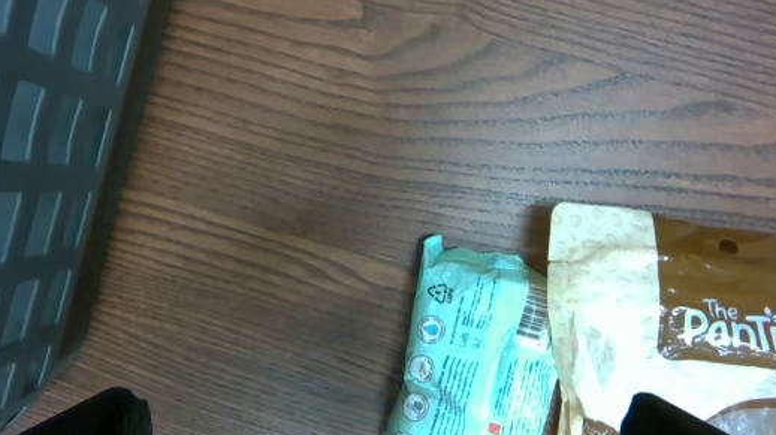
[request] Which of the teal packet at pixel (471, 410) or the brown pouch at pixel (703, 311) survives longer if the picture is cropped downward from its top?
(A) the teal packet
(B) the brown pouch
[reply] (A)
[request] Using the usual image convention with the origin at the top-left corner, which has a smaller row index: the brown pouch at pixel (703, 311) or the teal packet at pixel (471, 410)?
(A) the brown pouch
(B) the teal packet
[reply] (A)
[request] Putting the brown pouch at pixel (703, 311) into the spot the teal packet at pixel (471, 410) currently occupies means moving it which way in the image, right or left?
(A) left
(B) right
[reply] (A)
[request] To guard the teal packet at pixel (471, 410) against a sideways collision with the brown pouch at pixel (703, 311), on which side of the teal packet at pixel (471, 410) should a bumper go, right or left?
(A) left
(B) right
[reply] (B)
